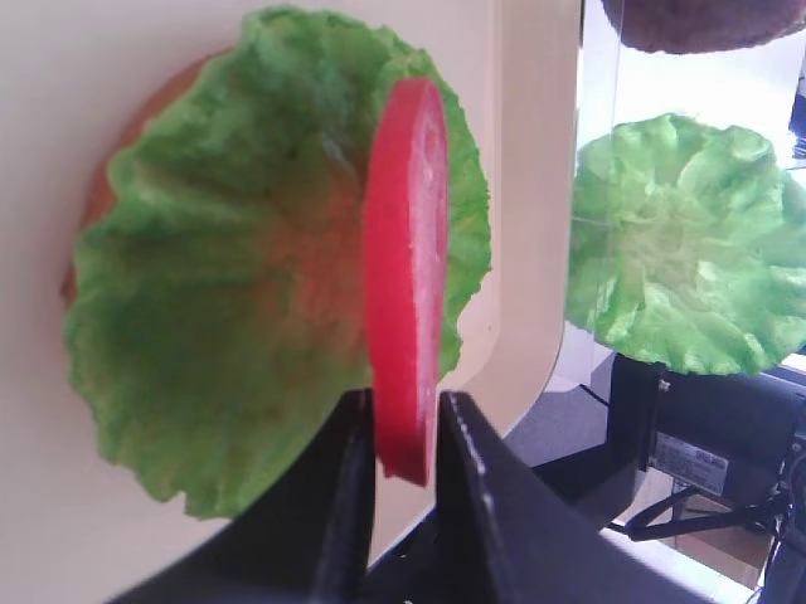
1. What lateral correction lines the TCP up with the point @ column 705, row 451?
right: 21.4 centimeters
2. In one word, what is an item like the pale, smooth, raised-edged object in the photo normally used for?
Carrying
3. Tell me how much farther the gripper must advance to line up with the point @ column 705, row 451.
about 25.8 centimeters
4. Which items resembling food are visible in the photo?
Lettuce leaves, a red slice, brown round pieces
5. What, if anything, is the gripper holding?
A red slice, possibly imitation tomato
